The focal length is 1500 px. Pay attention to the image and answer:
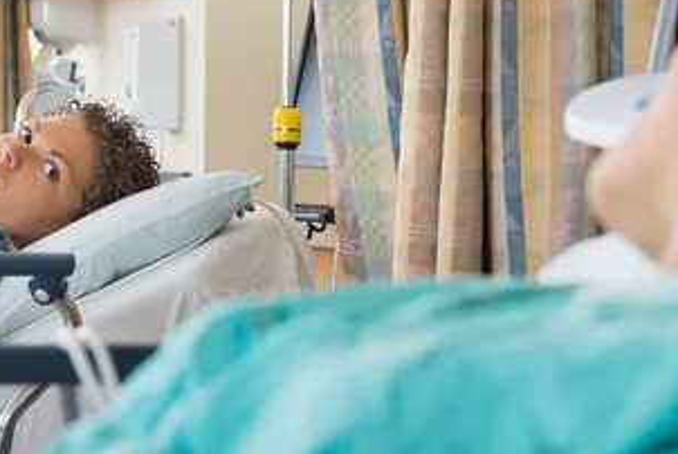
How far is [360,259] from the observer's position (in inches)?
115

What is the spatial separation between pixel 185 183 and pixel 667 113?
1.59 m

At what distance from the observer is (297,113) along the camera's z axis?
9.65ft

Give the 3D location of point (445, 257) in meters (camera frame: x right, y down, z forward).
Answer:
(0.18, 0.05, 2.50)

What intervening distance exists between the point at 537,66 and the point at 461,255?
33 cm

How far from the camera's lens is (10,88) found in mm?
4813

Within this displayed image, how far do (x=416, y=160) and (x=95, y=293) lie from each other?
1.92 ft

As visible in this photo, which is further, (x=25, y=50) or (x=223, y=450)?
(x=25, y=50)

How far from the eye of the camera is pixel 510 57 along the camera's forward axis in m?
2.47

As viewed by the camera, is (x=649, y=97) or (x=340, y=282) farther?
(x=340, y=282)

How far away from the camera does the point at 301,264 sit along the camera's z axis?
265cm

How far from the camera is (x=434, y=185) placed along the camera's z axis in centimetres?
257

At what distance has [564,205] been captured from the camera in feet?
7.66

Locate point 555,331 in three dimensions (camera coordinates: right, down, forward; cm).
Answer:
(12, 6, 84)

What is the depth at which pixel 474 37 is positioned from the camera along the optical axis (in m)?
2.48

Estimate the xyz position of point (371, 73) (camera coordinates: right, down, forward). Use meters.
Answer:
(0.06, -0.29, 2.83)

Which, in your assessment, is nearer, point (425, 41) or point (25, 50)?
point (425, 41)

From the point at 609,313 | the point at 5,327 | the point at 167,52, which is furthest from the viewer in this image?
the point at 167,52

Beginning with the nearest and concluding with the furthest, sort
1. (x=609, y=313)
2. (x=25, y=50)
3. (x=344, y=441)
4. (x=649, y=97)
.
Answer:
(x=344, y=441) → (x=609, y=313) → (x=649, y=97) → (x=25, y=50)

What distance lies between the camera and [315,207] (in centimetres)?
333

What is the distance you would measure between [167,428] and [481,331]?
0.19m

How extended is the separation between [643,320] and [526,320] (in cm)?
8

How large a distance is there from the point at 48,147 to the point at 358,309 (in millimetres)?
1899
